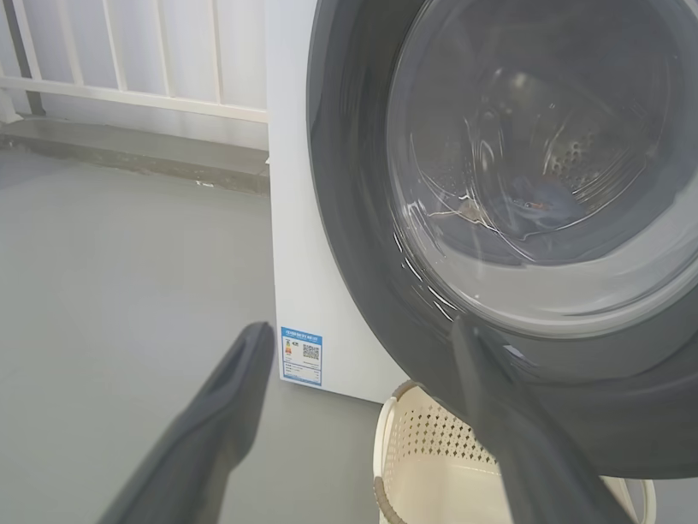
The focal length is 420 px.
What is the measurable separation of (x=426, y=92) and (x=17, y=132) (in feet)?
5.646

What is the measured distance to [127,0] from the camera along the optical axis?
131.9cm

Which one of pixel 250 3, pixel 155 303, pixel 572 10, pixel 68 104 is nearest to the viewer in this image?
pixel 572 10

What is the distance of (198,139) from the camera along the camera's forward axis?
5.150 feet

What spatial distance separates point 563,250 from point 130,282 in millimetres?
896

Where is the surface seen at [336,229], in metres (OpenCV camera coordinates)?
(-0.013, -0.039, 0.507)

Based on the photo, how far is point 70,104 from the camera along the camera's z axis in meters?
1.620

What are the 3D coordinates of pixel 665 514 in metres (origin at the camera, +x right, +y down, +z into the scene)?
(0.455, 0.363, 0.534)

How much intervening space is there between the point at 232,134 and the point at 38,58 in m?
0.723

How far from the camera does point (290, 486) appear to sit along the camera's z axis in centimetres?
55.7

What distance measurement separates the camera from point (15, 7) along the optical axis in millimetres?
1420

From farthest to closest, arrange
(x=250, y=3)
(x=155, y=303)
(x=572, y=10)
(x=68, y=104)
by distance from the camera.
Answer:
(x=68, y=104), (x=250, y=3), (x=155, y=303), (x=572, y=10)

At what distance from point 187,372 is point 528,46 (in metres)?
0.699

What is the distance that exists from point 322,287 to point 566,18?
412mm

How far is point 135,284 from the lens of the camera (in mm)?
964

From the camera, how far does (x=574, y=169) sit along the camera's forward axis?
44.3 cm

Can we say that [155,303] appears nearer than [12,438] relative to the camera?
No

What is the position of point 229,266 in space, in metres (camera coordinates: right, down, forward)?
(-0.292, 0.014, 1.056)

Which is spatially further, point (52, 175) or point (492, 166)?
point (52, 175)

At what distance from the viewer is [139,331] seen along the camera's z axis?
82.6 cm

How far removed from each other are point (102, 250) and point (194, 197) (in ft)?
1.245

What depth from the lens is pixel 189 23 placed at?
1.304 meters
